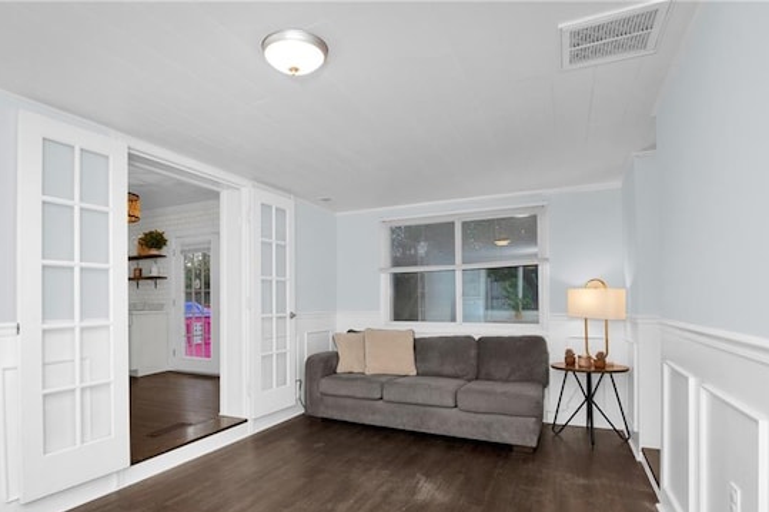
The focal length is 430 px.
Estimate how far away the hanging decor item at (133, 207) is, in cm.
412.5
